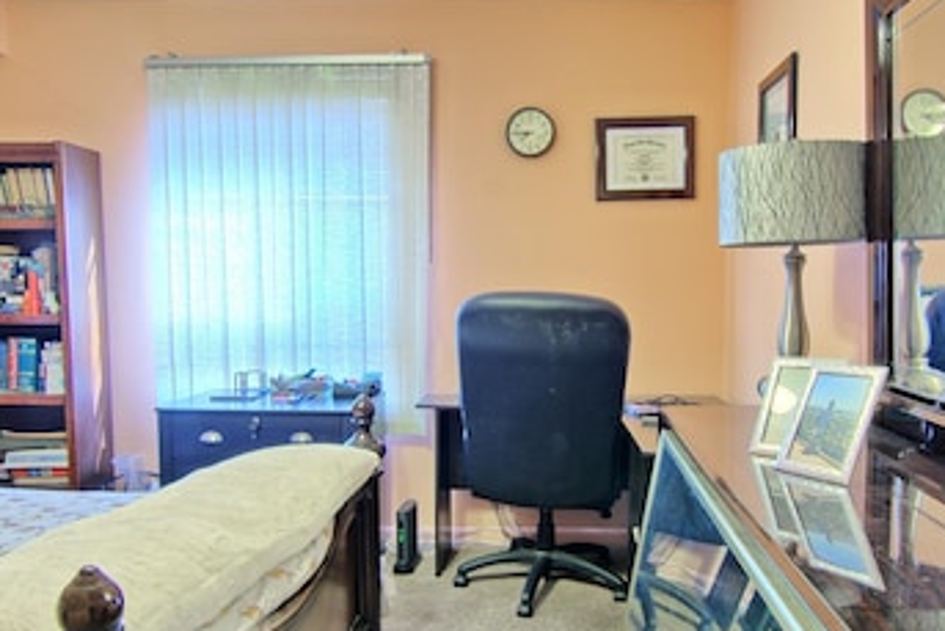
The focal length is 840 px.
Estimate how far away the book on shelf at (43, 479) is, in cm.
348.4
